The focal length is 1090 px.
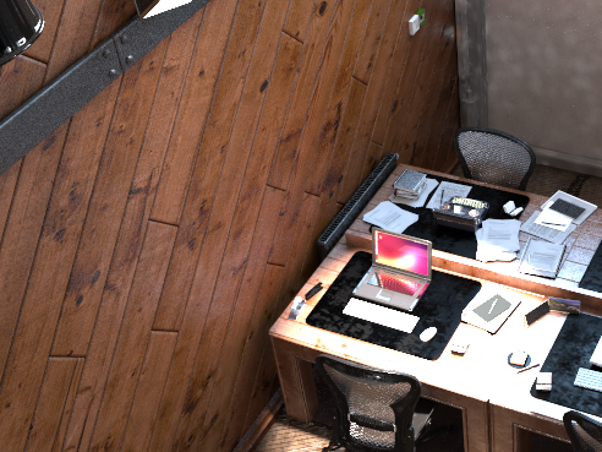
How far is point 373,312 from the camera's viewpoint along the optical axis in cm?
622

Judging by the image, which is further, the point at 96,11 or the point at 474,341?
the point at 474,341

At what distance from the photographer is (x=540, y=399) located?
219 inches

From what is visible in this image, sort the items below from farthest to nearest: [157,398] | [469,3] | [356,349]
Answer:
[469,3] → [356,349] → [157,398]

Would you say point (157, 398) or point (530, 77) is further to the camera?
point (530, 77)

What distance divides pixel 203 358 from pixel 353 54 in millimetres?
2070

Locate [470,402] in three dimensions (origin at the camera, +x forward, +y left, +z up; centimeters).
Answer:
(571, -90, -94)

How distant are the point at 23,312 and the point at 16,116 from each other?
853 millimetres

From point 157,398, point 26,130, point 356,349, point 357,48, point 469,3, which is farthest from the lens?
point 469,3

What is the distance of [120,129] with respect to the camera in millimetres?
4892

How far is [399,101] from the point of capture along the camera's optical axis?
737 cm

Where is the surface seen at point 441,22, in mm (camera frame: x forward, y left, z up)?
(7686, -995, 1441)

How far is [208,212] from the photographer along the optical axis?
18.5ft

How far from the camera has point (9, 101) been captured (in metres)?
4.28

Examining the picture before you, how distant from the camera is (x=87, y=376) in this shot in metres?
5.09

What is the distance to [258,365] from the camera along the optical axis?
6493 mm

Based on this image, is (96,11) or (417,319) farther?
(417,319)

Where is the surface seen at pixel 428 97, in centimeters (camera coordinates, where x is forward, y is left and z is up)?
(780, -92, 93)

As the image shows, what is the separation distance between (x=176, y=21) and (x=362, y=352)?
2121mm

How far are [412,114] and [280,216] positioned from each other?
5.73ft

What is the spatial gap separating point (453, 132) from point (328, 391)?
2.57m

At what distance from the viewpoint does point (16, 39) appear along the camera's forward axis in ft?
8.59

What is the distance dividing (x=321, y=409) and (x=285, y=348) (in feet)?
2.15
